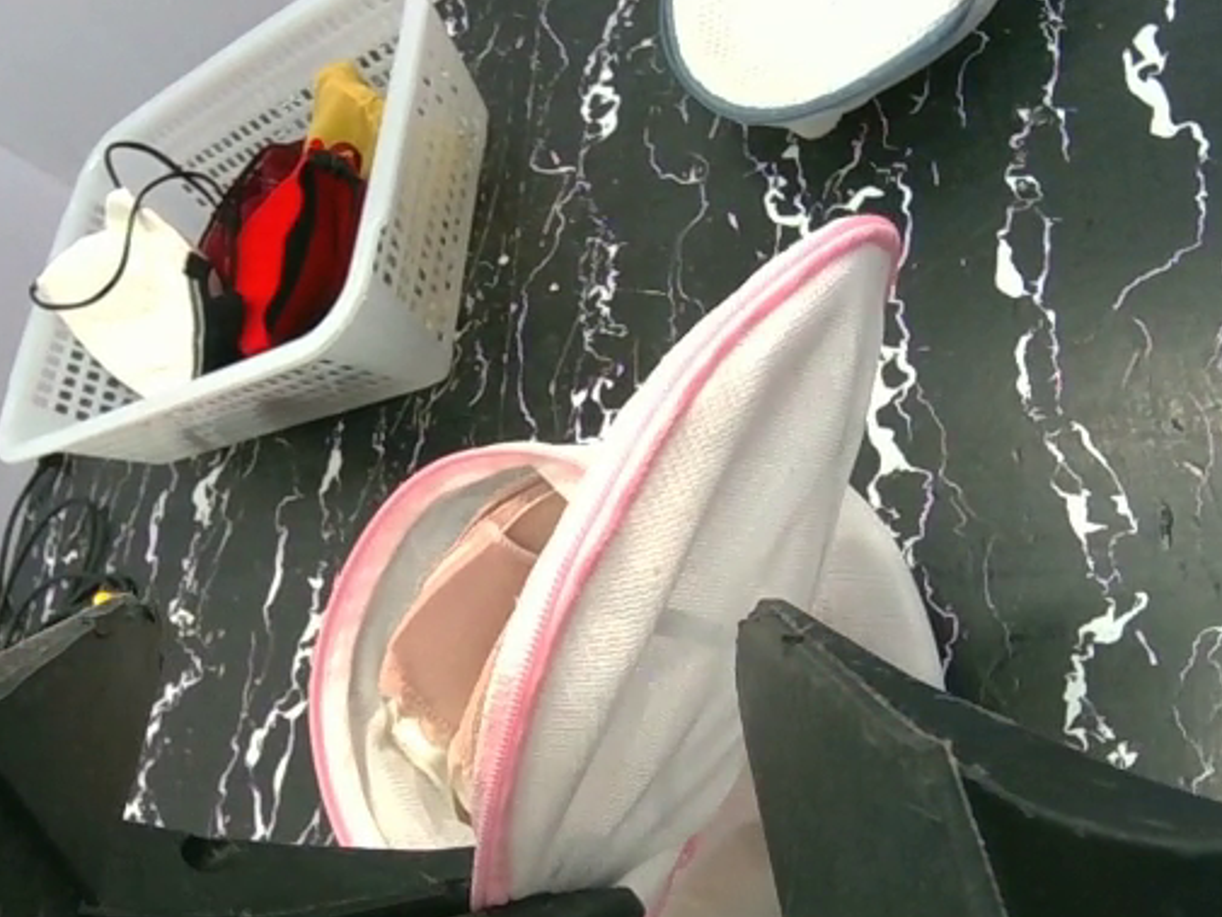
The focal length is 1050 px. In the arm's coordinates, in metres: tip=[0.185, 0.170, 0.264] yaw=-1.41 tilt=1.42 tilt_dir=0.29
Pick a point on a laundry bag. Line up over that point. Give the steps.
Laundry bag: pixel (526, 731)
Going straight down, the gripper lands at: (516, 654)
Gap right in the image ~ -0.004 m
Gap up in the image ~ -0.011 m
Image right, in the arm's axes = (cos(yaw), sin(yaw)) = (cos(-1.41), sin(-1.41)) = (0.160, -0.987)
Image up, in the arm's axes = (-sin(yaw), cos(yaw)) = (0.987, 0.160)
Move = gap right * image right + gap up * image up = -0.004 * (0.160, -0.987) + (-0.011) * (0.987, 0.160) = (-0.011, 0.002) m
Target = tip + move = (0.185, 0.170) + (-0.011, 0.002) = (0.174, 0.172) m
Distance to move = sqrt((-0.011)**2 + 0.002**2) = 0.011 m
Lined up before moving (within 0.02 m)? 0.011 < 0.02, so yes
